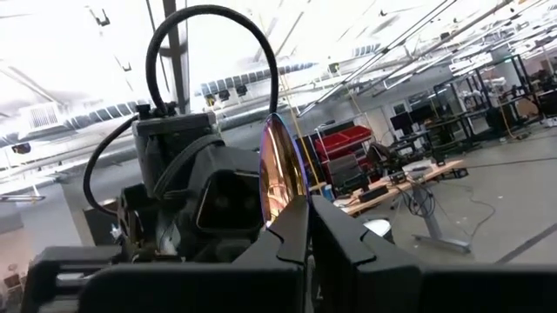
the spot at x=47, y=198 or the spot at x=96, y=116 farther away:
The spot at x=47, y=198
relative depth the spot at x=27, y=171 wrt the spot at x=186, y=62:
1.9m
straight-line distance the spot at x=186, y=62 to the spot at x=224, y=169:
2.3m
camera-to-spot at x=95, y=139 distance:
4.1m
est. distance the spot at x=27, y=171 to the spot at x=146, y=163:
5.3m
